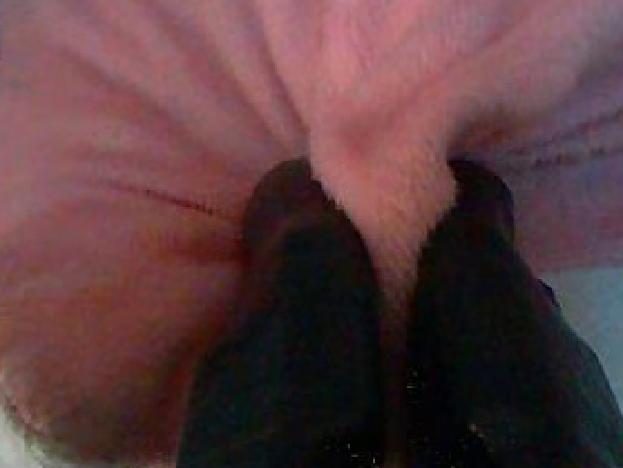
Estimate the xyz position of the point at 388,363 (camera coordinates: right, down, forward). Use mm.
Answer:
(8, 12, 73)

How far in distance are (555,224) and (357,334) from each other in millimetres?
43

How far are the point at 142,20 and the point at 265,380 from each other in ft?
0.213

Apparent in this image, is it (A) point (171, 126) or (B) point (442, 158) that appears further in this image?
(A) point (171, 126)

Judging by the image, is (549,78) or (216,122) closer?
(549,78)

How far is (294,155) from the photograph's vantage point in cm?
9.4

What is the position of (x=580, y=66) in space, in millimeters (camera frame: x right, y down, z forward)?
(28, -18, 76)

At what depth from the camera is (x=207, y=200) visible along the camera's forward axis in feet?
0.319

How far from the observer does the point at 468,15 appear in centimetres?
7.7

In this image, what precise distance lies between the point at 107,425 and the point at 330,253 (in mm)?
31

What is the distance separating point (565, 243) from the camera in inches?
3.79

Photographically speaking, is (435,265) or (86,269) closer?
(435,265)

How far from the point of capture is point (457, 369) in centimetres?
6.2

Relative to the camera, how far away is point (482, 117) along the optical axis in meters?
0.077

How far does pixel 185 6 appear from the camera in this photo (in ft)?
0.336

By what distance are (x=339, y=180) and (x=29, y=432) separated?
40mm

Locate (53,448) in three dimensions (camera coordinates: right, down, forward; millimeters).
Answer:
(-26, 21, 76)

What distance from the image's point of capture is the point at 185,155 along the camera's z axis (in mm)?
99

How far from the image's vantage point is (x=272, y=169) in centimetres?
9.4

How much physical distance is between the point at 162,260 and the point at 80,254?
10 millimetres

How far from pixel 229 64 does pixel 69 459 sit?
51 millimetres
